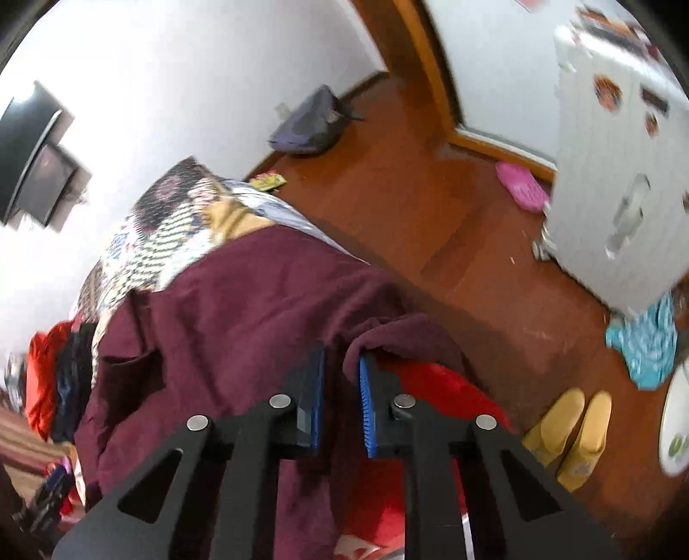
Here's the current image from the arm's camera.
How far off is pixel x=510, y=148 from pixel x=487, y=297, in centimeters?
Approximately 53.3 centimeters.
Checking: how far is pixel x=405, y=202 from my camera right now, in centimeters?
Around 90.3 centimeters.
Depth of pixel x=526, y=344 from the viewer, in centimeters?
The depth is 52.9 centimeters.
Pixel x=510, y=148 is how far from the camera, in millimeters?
It's roughly 675 millimeters from the lens.
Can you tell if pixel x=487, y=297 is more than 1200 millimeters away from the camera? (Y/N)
N
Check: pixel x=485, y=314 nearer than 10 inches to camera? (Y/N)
N
